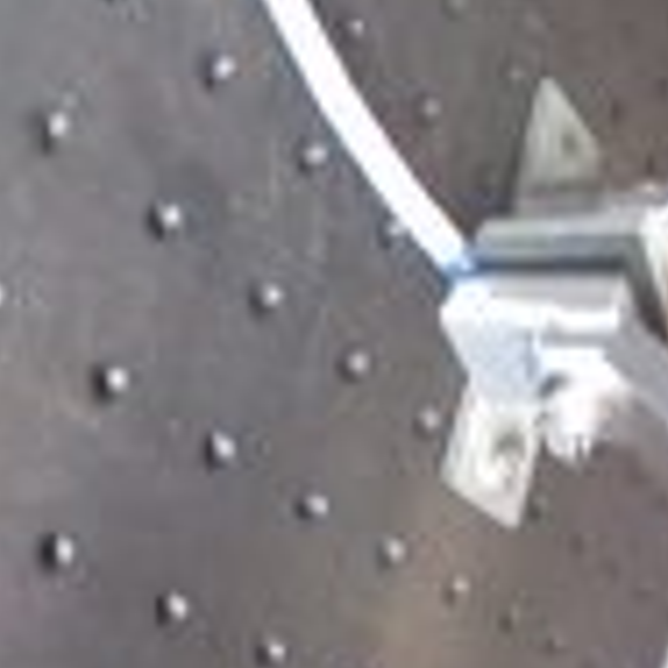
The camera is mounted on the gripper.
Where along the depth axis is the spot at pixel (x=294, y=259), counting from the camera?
15.1 centimeters
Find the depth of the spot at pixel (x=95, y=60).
12.4 centimeters
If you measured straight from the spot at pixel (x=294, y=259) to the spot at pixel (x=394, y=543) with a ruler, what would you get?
5.6 centimeters
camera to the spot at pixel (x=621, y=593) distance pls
23.4 centimeters
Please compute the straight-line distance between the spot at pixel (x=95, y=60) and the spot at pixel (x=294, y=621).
9.3 centimeters
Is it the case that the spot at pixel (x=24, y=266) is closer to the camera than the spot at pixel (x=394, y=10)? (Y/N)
Y
